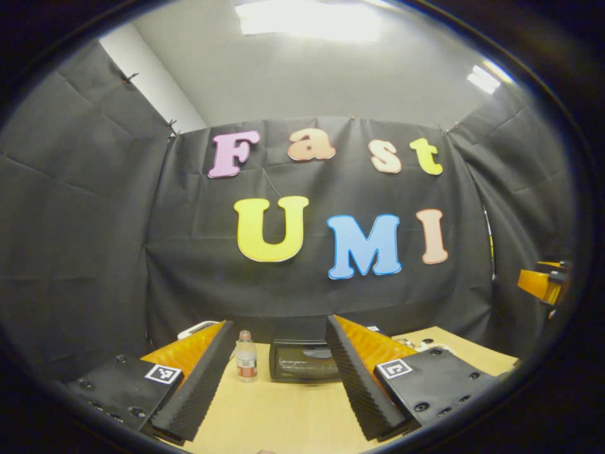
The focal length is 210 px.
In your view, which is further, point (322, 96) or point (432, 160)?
point (322, 96)

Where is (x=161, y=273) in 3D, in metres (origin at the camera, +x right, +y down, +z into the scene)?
(-0.723, 0.278, 0.829)

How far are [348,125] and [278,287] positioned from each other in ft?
3.89

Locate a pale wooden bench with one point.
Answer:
(285, 410)

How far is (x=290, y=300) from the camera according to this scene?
2.835 feet

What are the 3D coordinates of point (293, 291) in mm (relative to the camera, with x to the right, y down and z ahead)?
(-32, 333, 874)

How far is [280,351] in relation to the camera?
1.664 ft

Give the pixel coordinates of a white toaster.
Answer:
[197,328]

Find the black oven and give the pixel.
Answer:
(305, 360)

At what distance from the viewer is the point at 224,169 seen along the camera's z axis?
41.31 inches

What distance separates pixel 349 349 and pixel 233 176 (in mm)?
1082

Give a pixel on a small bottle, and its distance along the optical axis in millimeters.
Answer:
[246,357], 483 millimeters

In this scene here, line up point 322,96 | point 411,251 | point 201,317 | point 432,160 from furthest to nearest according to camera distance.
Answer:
1. point 322,96
2. point 432,160
3. point 411,251
4. point 201,317

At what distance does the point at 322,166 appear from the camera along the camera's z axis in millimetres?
1052

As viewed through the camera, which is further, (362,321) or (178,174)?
(178,174)

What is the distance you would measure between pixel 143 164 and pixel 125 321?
971mm

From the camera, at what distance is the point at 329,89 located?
1694 mm

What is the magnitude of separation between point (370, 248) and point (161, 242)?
106.9cm

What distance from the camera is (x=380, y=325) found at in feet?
2.77

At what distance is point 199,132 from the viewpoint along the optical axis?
1.13 m

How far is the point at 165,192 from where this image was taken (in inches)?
37.59
